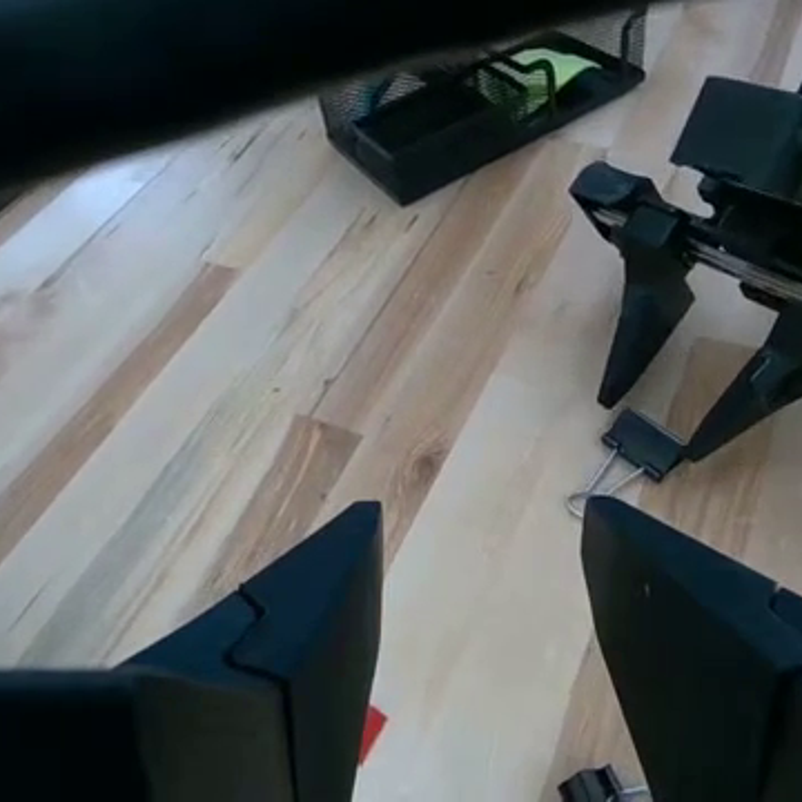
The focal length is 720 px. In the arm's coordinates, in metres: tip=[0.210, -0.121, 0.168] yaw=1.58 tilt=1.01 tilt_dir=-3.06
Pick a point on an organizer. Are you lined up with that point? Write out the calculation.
Organizer: pixel (428, 121)
Spot straight below the gripper: (508, 784)
Gap right in the picture ≈ -0.026 m
Gap up in the picture ≈ 0.402 m
Picture right, in the arm's axes = (cos(yaw), sin(yaw)) = (cos(1.58), sin(1.58)) = (-0.009, 1.000)
Picture up, in the arm's axes = (-sin(yaw), cos(yaw)) = (-1.000, -0.009)
Move = gap right × picture right + gap up × picture up = -0.026 × (-0.009, 1.000) + 0.402 × (-1.000, -0.009) = (-0.402, -0.030) m
Goal = tip + move = (0.210, -0.121) + (-0.402, -0.030) = (-0.192, -0.151) m
Length of the move = √((-0.402)² + (-0.030)²) = 0.403 m
Lined up (within 0.02 m)? 0.403 ≥ 0.02, so no
